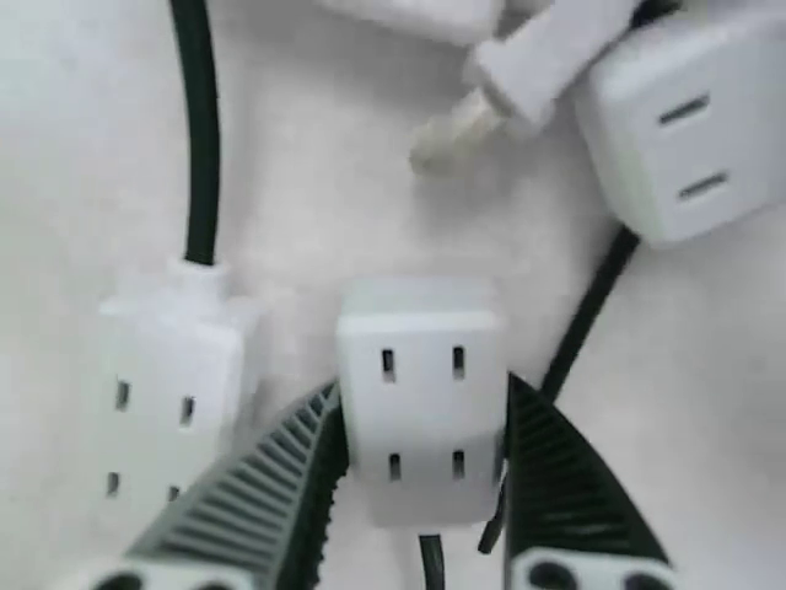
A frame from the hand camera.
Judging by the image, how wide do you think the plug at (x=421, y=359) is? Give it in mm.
About 30 mm

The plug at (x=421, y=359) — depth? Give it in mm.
About 100 mm

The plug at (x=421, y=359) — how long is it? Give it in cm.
About 5.1 cm

